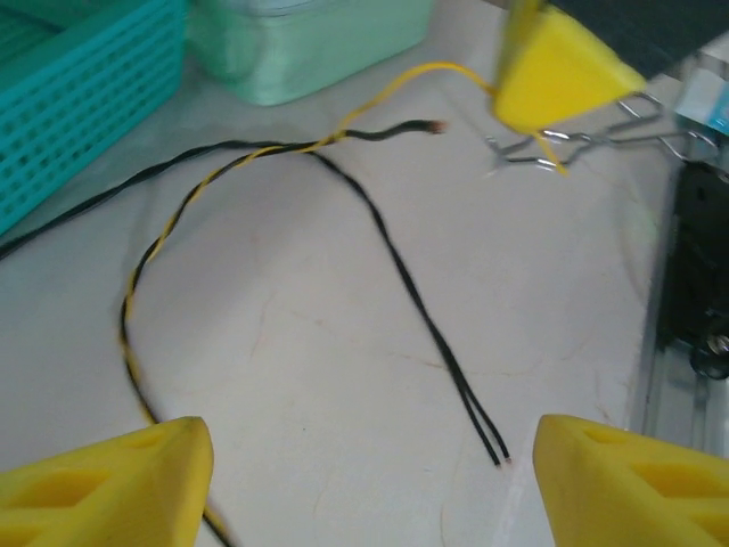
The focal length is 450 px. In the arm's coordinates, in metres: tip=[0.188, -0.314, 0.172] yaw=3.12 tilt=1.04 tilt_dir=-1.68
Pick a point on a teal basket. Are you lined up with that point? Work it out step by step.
Teal basket: pixel (89, 65)
Where the gripper would land, going straight down: (329, 514)
Gap right in the picture: about -0.144 m
Gap up in the picture: about 0.205 m
Picture right, in the arm's axes = (cos(yaw), sin(yaw)) = (cos(3.12), sin(3.12)) = (-1.000, 0.022)
Picture up, in the arm's axes = (-sin(yaw), cos(yaw)) = (-0.022, -1.000)
Move = gap right * picture right + gap up * picture up = -0.144 * (-1.000, 0.022) + 0.205 * (-0.022, -1.000) = (0.139, -0.208) m
Target = tip + move = (0.188, -0.314) + (0.139, -0.208) = (0.327, -0.522) m
Length of the move = sqrt(0.139^2 + (-0.208)^2) = 0.250 m
Lined up (within 0.02 m)? 0.250 >= 0.02, so no
